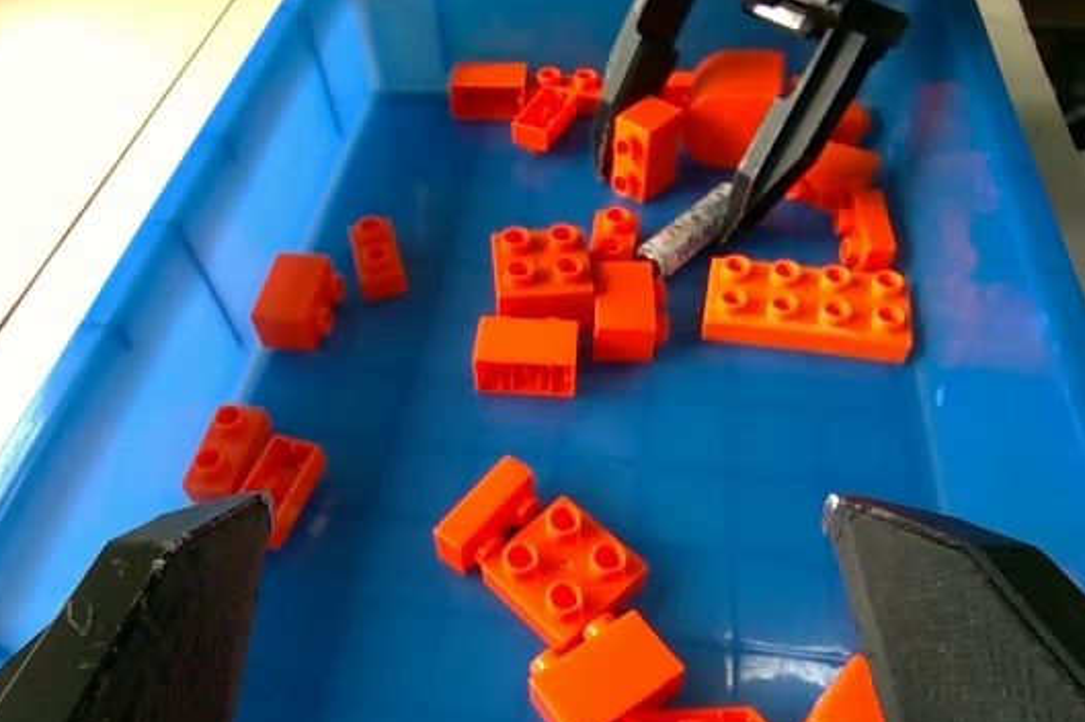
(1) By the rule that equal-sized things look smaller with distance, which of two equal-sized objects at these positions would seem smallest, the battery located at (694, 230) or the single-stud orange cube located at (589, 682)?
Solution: the battery
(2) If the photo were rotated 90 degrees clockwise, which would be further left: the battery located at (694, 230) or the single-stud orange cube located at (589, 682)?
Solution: the single-stud orange cube
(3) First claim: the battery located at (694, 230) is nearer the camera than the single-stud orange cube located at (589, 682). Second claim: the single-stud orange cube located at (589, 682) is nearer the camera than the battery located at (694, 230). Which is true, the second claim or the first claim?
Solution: the second claim
